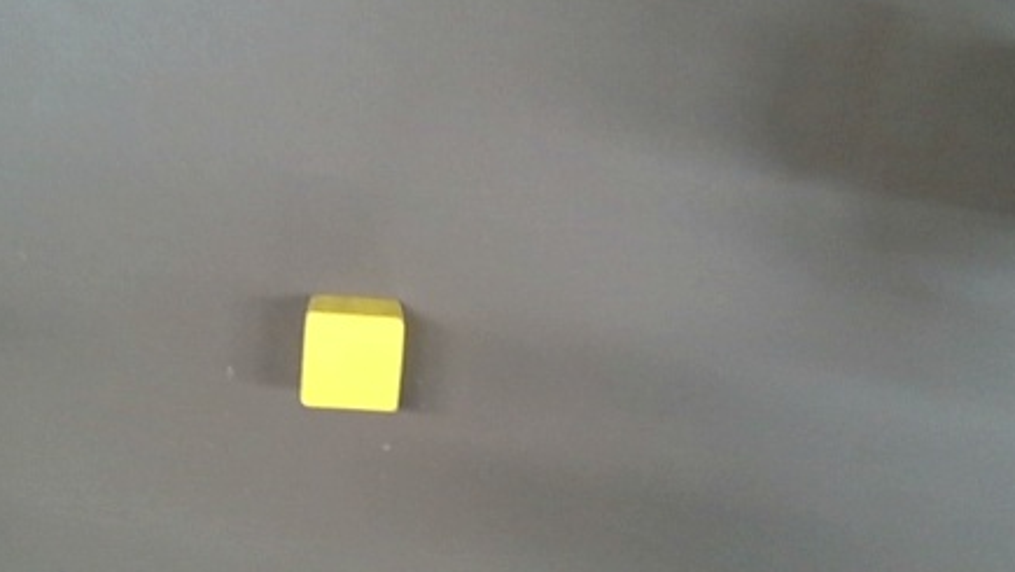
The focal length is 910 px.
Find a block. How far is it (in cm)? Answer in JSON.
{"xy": [355, 353], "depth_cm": 45.9}
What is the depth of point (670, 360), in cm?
51.2
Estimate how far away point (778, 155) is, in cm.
49.3
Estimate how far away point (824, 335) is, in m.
0.511
